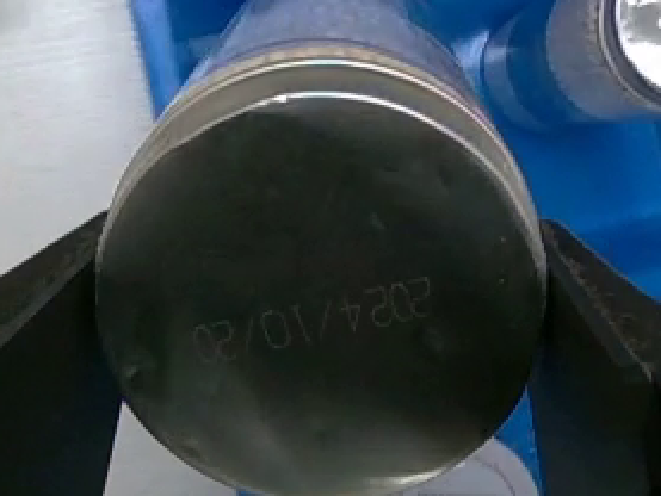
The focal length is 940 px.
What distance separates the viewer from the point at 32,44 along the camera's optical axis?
1.330ft

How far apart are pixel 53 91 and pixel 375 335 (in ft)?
1.064

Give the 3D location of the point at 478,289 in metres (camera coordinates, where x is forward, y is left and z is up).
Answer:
(0.117, -0.018, -0.005)

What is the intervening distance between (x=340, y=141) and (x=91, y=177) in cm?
31.9

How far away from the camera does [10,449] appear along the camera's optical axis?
98mm

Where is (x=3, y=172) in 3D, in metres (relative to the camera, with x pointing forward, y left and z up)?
(0.408, 0.141, 0.033)

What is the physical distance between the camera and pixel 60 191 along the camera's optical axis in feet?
1.348

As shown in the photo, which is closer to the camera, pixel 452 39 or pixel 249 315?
pixel 249 315

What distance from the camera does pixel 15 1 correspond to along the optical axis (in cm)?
40.3

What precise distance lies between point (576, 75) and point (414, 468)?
0.727 feet

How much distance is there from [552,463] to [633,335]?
0.035 m

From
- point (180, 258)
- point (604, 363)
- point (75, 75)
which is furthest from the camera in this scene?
point (75, 75)

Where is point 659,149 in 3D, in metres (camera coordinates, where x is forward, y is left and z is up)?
(0.435, -0.156, 0.047)

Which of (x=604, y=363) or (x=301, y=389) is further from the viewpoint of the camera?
(x=301, y=389)

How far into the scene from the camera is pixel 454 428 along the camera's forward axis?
0.409 ft

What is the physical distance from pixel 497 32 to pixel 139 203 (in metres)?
0.324

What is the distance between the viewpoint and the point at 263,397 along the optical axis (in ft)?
0.404

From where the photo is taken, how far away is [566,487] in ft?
0.381

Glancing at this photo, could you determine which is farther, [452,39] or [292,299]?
[452,39]

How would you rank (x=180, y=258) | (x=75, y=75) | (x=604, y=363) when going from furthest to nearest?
(x=75, y=75) → (x=180, y=258) → (x=604, y=363)

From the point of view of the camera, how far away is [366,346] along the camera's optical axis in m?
0.120

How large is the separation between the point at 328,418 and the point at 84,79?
31.8 centimetres

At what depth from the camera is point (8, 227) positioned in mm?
410
